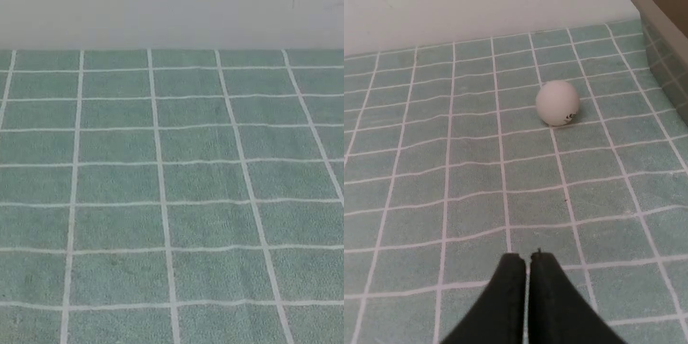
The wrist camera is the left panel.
How far back from the lens is the spot at (63, 76)? Use mm. No need to be exact. Digits only.
Answer:
547
I need the depth offset of the spot at (304, 61) relative to the spot at (81, 267), please. Use mm. No need to be exact. Digits only.
Answer:
190
Is the spot at (0, 129) or is the spot at (10, 336) the farther one from the camera?
Answer:
spot at (0, 129)
